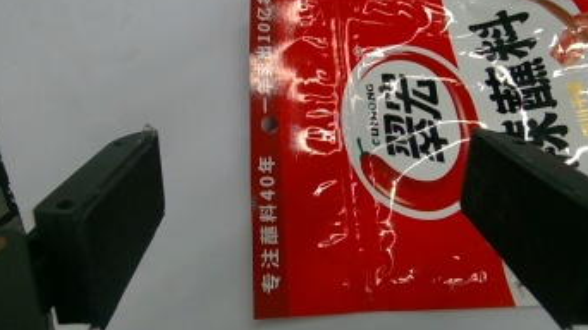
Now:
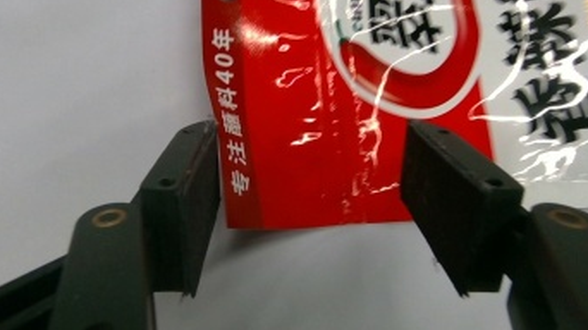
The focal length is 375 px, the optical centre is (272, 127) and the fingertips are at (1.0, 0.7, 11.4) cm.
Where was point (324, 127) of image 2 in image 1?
[348, 229]
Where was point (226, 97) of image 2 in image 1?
[267, 212]
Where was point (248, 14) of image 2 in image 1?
[286, 138]
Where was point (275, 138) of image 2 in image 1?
[306, 242]
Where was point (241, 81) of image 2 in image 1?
[280, 196]
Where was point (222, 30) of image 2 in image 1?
[266, 157]
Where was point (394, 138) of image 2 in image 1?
[408, 236]
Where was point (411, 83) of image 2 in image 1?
[422, 188]
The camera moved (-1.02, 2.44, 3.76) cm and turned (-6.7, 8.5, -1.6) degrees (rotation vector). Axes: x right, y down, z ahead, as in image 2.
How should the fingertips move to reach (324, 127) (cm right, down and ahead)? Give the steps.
Match in image 1: (348, 229)
Lens distortion: small
With the camera's turn undone = (348, 229) rotated by (6.7, -8.5, 1.6) degrees = (288, 183)
Shift in y = 183 − 127 = 56 px
Pixels from centre = 183 − 127 = 56 px
Depth = (focal length × move down − pixels from centre × move ahead) ÷ shift = (375 × 2.44 − 56 × 3.76) ÷ 56 = (915 − 210.56) ÷ 56 = 704.44 ÷ 56 = 12.6 cm
Right of the camera = (x − centre x) × depth ÷ focal length = (324 − 272) × 12.6 ÷ 375 = 1.7 cm
Down from the camera = (y − centre y) × depth ÷ focal length = (127 − 127) × 12.6 ÷ 375 = 0.0 cm
Offset = (right, down, depth) − fingertips = (1.7, 0.0, 12.6) − (1.0, 0.7, 11.4) = (0.7, -0.7, 1.2) cm
Between the fingers? maybe
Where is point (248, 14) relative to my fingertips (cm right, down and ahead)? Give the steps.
Match in image 1: (286, 138)
Lens distortion: small
With the camera's turn undone = (286, 138) rotated by (6.7, -8.5, 1.6) degrees = (230, 94)
Shift in y = 94 − 14 = 80 px
Pixels from centre = 94 − 127 = -33 px
Depth = (focal length × move down − pixels from centre × move ahead) ÷ shift = (375 × 2.44 − (-33) × 3.76) ÷ 80 = (915 − (-124.08)) ÷ 80 = 1039.08 ÷ 80 = 13.0 cm
Right of the camera = (x − centre x) × depth ÷ focal length = (248 − 272) × 13.0 ÷ 375 = -0.8 cm
Down from the camera = (y − centre y) × depth ÷ focal length = (14 − 127) × 13.0 ÷ 375 = -3.9 cm
Offset = (right, down, depth) − fingertips = (-0.8, -3.9, 13.0) − (1.0, 0.7, 11.4) = (-1.8, -4.6, 1.6) cm
Between the fingers? no
